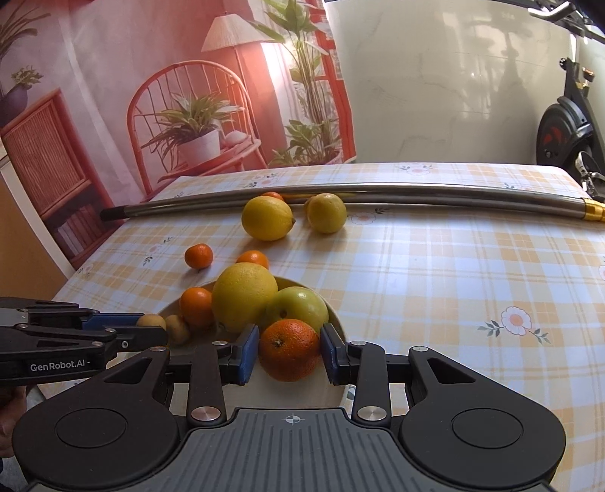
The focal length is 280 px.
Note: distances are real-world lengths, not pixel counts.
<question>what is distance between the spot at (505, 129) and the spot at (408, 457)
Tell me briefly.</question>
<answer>My estimate is 1552 millimeters.</answer>
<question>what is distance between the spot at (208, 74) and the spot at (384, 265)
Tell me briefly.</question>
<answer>My estimate is 794 millimeters.</answer>
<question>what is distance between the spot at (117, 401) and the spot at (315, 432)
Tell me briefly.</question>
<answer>My estimate is 48 millimeters.</answer>
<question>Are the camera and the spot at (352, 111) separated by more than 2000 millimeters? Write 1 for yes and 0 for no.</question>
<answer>0</answer>
